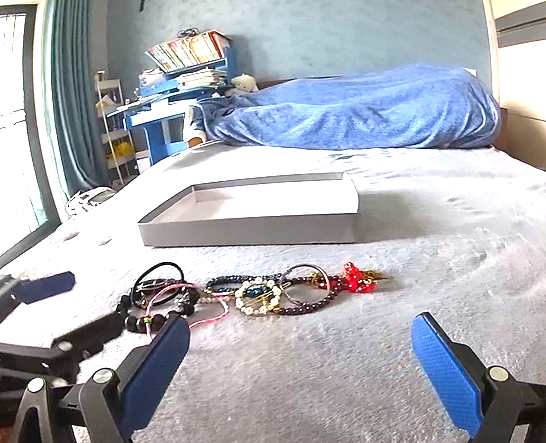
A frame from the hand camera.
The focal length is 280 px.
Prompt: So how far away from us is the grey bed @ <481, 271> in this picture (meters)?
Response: 0.22 m

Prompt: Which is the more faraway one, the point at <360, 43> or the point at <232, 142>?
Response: the point at <360, 43>

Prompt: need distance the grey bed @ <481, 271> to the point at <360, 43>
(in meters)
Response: 1.87 m

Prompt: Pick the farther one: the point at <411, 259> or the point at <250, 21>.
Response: the point at <250, 21>

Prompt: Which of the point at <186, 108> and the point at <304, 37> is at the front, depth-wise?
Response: the point at <186, 108>

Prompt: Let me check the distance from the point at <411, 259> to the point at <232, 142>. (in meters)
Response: 1.06 m

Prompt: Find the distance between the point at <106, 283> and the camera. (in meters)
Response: 0.29 m

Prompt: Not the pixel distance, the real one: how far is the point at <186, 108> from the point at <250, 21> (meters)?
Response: 1.06 m

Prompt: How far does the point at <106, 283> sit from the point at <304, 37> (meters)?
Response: 1.93 m

